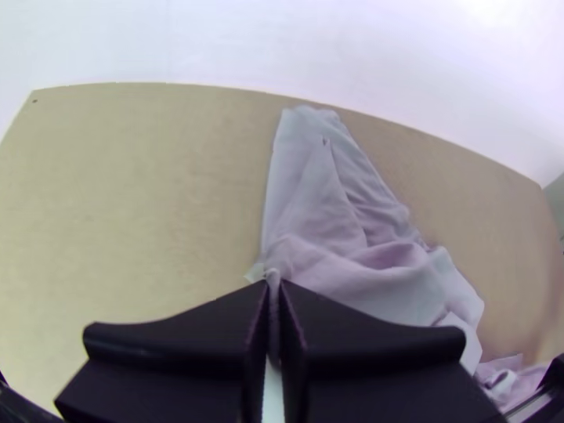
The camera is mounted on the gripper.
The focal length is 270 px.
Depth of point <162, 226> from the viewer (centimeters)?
21.6 centimeters

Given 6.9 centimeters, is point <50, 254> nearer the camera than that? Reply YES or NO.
NO

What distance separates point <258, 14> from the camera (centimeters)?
24.0 centimeters

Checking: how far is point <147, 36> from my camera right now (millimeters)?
239 millimeters

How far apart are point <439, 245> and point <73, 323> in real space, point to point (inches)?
15.4 inches

